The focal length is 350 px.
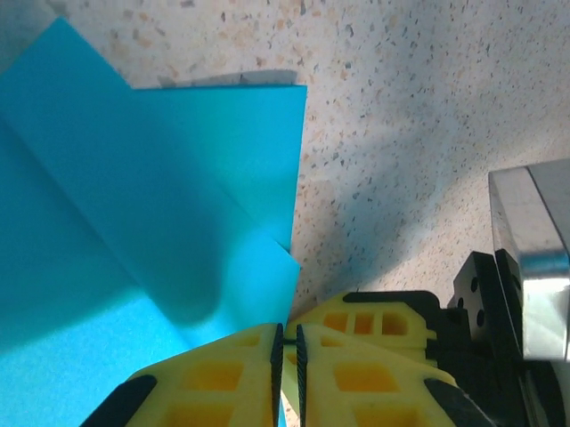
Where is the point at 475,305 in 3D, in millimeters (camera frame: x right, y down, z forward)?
(76, 37, 138)

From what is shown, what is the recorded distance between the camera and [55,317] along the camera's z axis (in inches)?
3.16

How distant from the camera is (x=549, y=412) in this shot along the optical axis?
108mm

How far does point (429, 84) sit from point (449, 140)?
0.047 m

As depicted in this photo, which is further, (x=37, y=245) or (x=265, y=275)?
(x=265, y=275)

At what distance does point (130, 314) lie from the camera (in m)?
0.092

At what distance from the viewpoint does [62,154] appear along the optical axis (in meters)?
0.071

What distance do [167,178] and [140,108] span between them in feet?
0.059

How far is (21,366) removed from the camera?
80 mm

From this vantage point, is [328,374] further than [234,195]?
No

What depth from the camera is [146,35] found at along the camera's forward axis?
7.4cm

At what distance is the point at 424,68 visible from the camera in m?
0.147

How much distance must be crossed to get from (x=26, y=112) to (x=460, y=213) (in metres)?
0.255

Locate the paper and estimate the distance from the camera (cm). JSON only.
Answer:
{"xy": [134, 222], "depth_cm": 8.5}

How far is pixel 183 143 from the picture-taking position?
0.087 m

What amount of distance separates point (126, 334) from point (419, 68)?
146mm

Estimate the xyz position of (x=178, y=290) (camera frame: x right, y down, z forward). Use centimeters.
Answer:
(-3.1, 2.3, 10.1)

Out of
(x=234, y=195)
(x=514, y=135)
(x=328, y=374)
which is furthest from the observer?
(x=514, y=135)
